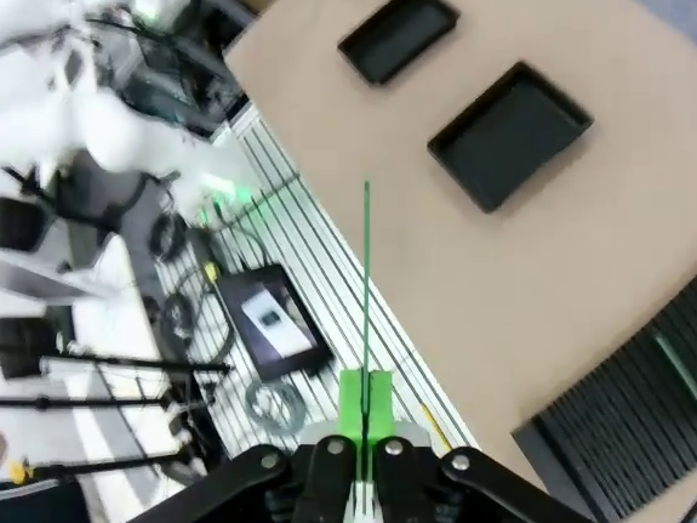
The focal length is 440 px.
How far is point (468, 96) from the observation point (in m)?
0.594

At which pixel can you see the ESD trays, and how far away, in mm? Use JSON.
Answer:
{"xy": [398, 34], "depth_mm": 674}

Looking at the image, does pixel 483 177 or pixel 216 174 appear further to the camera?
pixel 216 174

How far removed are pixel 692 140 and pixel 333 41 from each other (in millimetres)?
630

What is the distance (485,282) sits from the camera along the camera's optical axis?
53.8 cm

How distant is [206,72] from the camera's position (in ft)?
7.014

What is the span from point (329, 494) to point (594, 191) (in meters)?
0.524

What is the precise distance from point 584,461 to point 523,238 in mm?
287

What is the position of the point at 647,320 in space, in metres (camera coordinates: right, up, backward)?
(0.352, -0.067, -0.421)

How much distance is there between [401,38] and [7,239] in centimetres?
264.0

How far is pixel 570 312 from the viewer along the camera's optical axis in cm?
47.4

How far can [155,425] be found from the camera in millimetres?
1002

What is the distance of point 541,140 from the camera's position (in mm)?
526

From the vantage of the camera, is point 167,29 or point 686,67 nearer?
point 686,67

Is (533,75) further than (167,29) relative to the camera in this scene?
No

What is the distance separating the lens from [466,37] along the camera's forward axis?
610 mm

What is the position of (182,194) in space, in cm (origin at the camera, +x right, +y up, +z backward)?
(-38.7, 15.7, -95.2)

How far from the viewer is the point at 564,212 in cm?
49.9
